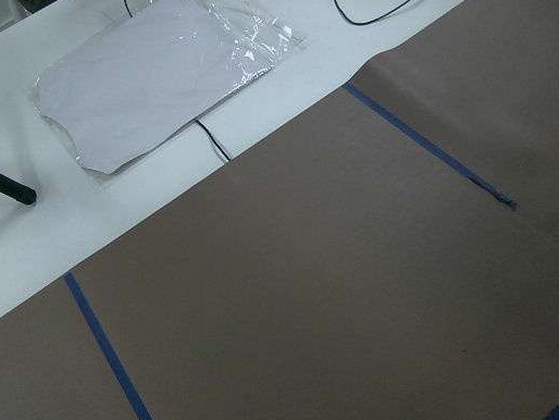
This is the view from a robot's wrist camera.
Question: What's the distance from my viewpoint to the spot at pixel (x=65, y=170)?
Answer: Approximately 77.1 cm.

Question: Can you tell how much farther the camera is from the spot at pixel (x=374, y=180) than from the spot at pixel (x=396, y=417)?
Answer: Around 12.9 cm deeper.

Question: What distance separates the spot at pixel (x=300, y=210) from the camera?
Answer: About 55.2 cm from the camera.

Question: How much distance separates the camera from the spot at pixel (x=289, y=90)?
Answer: Depth: 79.6 cm.

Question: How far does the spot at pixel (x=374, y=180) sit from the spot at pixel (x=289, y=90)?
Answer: Just about 29.7 cm.

